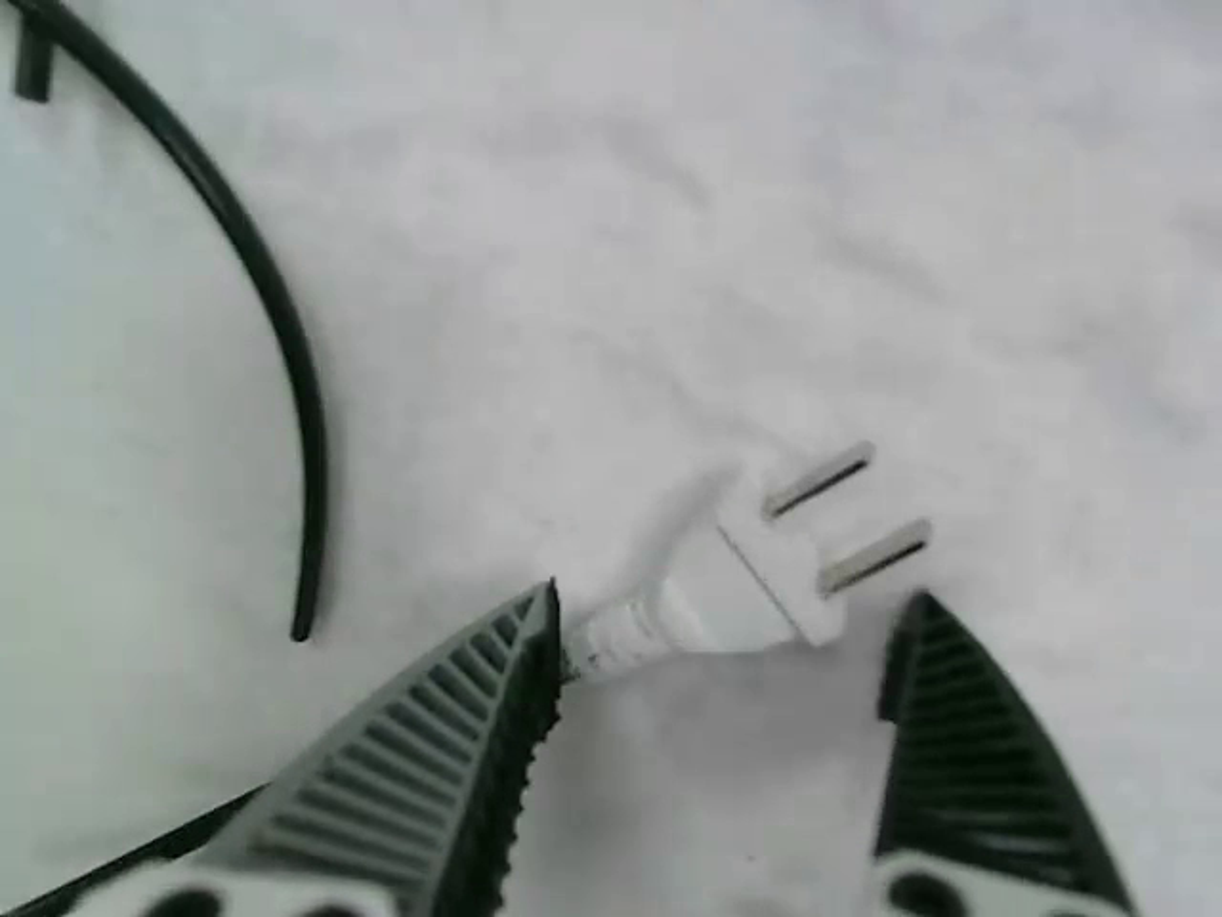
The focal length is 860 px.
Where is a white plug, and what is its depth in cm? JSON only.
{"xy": [739, 591], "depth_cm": 12.4}
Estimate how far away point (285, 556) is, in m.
0.15
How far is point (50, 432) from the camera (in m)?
0.15
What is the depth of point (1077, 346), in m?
0.11
